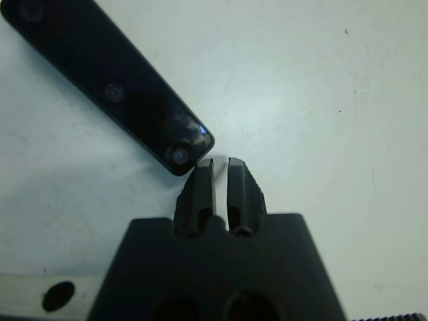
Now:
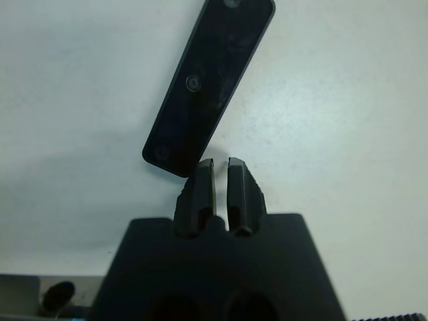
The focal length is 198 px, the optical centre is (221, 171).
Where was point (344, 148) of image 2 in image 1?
[217, 125]
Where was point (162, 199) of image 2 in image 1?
[4, 236]
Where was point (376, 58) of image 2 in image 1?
[215, 19]
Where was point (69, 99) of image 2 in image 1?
out of view
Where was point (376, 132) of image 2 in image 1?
[245, 101]
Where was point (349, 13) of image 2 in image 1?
out of view
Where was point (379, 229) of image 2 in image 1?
[289, 202]
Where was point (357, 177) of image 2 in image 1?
[244, 153]
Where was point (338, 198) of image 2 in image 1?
hidden
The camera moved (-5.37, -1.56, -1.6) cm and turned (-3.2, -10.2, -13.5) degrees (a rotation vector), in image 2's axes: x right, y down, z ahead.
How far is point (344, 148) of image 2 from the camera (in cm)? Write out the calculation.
Match in image 1: (217, 125)
Lens distortion: small
Without the rotation = (217, 125) rotated by (3.2, 10.2, 13.5) degrees = (265, 117)
Shift in x = 265 - 344 = -79 px
Pixels from centre = 265 - 221 = 44 px
Depth = (focal length × move right - pixels from centre × move ahead) / shift = (198 × (-5.37) - 44 × (-1.6)) / (-79) = (-1063.26 - (-70.4)) / (-79) = -992.86 / (-79) = 12.6 cm
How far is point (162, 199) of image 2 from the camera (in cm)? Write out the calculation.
Match in image 1: (4, 236)
Lens distortion: too large to triangulate
Depth by eye ≈ 12.7 cm
